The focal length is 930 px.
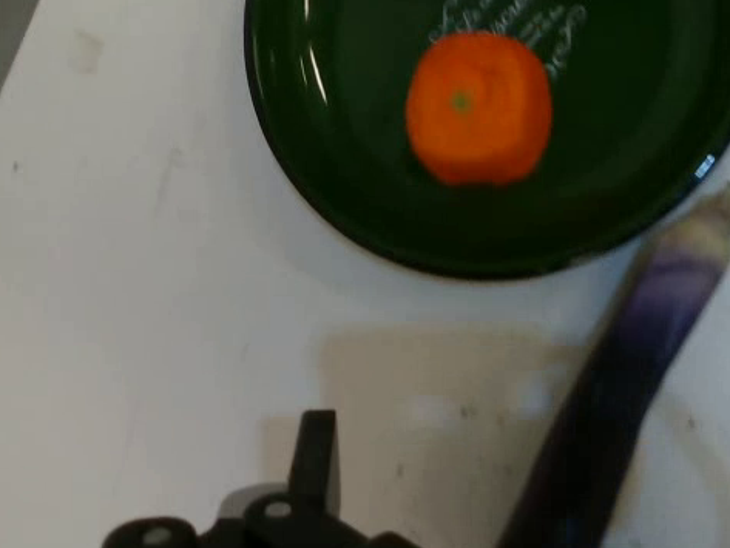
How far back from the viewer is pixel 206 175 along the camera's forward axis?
0.46m

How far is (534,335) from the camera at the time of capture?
418 millimetres

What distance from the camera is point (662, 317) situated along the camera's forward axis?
37.5 cm

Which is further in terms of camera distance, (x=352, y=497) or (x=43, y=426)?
(x=43, y=426)

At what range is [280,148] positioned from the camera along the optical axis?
427 millimetres

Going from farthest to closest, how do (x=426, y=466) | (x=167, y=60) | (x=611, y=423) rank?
1. (x=167, y=60)
2. (x=426, y=466)
3. (x=611, y=423)

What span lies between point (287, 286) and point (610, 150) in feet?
0.53

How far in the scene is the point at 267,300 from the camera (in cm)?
45.3

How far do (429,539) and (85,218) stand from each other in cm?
23.5

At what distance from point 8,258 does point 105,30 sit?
129 millimetres

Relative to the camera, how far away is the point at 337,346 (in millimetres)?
443

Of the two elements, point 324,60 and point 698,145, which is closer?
point 698,145

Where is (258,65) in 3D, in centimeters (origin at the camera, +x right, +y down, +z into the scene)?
(-4.9, -9.6, 43.1)

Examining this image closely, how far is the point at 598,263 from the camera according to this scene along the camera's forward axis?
0.41 m

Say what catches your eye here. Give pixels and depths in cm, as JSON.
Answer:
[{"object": "purple eggplant", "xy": [631, 366], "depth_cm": 37.6}]

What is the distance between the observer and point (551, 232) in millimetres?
400

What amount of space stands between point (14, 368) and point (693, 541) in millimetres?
339

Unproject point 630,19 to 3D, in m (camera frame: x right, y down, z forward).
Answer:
(0.116, -0.111, 0.409)
